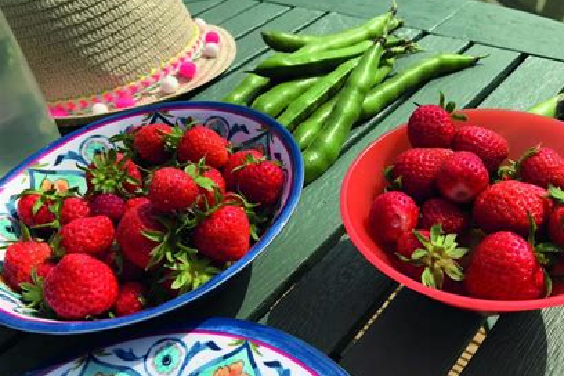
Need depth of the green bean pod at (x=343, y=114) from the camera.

58.7 cm

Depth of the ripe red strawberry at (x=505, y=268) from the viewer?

39.5 cm

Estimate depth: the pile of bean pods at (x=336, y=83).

62.3 cm

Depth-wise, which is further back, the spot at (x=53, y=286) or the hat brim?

the hat brim

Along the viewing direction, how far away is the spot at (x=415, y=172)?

44.7 cm

